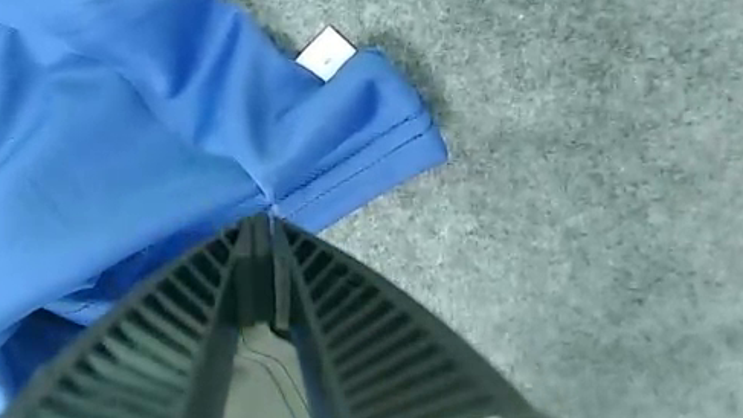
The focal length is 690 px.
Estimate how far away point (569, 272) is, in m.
0.240
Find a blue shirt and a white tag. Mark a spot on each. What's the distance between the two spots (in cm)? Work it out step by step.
Blue shirt: pixel (23, 89), depth ≈ 21.1 cm
White tag: pixel (327, 54), depth ≈ 22.9 cm
Gap in the image plane ≈ 9.4 cm
Depth gap = 22.9 - 21.1 = 1.8 cm
Straight-line distance = √(gap in the image plane² + depth gap²) = √(9.4² + 1.8²) = 9.6 cm
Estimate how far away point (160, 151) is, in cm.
21.3
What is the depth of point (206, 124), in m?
0.215
